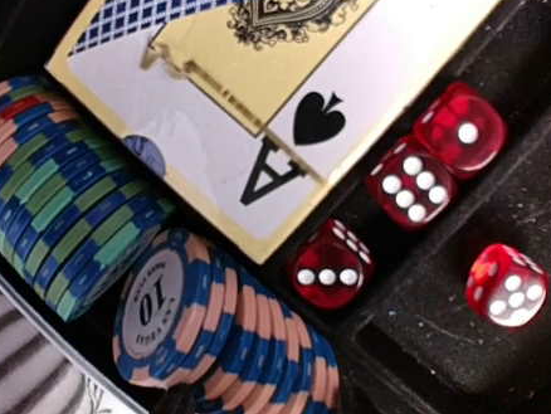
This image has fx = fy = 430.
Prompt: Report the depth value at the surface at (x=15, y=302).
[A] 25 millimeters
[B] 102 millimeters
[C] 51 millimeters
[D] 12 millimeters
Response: [B]

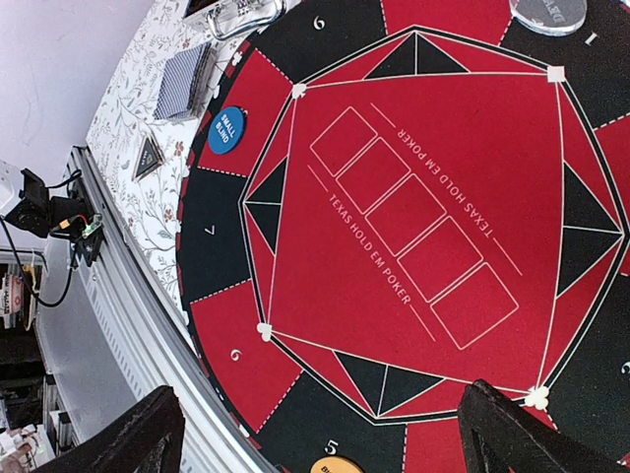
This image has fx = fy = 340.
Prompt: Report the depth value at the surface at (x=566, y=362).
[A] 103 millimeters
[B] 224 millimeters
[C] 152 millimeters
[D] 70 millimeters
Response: [C]

